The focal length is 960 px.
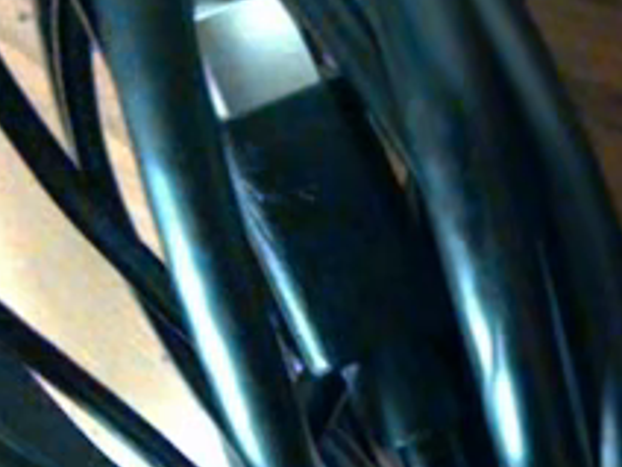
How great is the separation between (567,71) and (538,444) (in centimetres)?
3.9

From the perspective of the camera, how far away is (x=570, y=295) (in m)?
0.067

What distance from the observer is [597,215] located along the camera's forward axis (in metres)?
0.066

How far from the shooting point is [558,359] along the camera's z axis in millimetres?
68

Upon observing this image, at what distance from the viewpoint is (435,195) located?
67 millimetres

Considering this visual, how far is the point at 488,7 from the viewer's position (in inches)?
2.64

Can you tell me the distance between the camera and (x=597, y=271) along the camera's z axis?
66 millimetres

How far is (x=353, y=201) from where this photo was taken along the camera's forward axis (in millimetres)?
81

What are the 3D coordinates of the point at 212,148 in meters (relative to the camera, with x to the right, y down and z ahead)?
(-0.006, -0.006, 0.071)

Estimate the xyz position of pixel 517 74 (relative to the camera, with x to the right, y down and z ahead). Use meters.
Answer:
(0.015, -0.011, 0.067)

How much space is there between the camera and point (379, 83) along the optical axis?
0.076 meters

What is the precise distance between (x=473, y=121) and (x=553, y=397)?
0.021m

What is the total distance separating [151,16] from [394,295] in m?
0.028

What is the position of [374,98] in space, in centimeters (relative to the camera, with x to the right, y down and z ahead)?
(0.5, -1.1, 7.7)

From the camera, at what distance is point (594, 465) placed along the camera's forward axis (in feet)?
0.225
